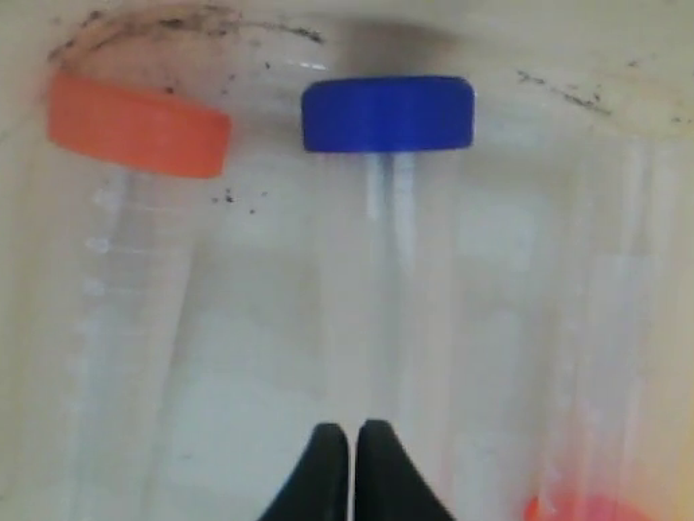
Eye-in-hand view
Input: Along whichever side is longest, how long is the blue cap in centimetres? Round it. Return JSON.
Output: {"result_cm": 3}
